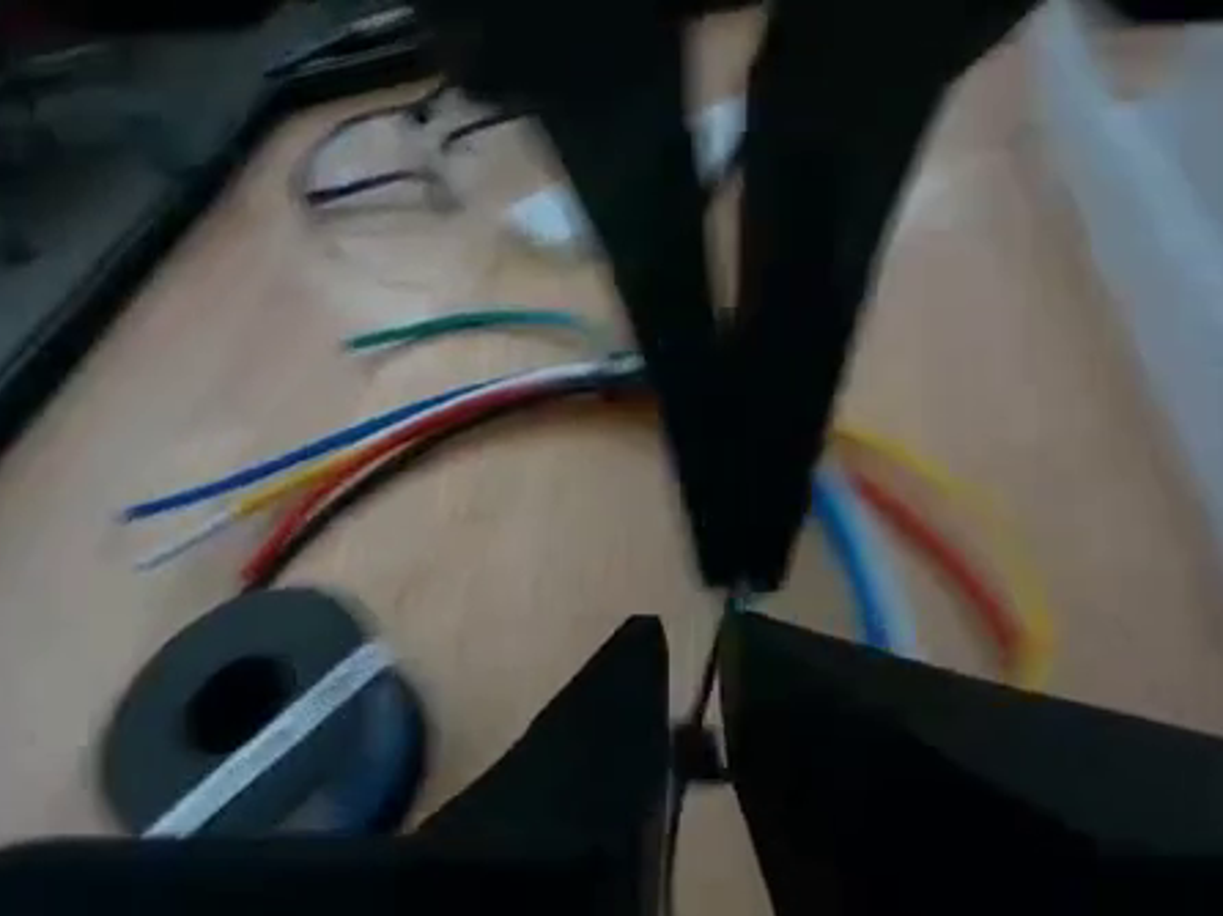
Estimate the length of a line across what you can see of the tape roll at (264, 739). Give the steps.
Real size ≈ 6.9 cm
Edge pixels: (116, 711), (420, 711)
Size in the image = 420 - 116 = 304 px
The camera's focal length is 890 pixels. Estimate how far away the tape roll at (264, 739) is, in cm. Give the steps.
Depth = focal length · real size / size in the image = 890 · 6.9 / 304 = 20.2 cm
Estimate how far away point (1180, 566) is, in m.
0.20
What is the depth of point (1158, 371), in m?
0.24
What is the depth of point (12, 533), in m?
0.33
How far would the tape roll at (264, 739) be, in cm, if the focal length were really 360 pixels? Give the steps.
Depth = focal length · real size / size in the image = 360 · 6.9 / 304 = 8.2 cm
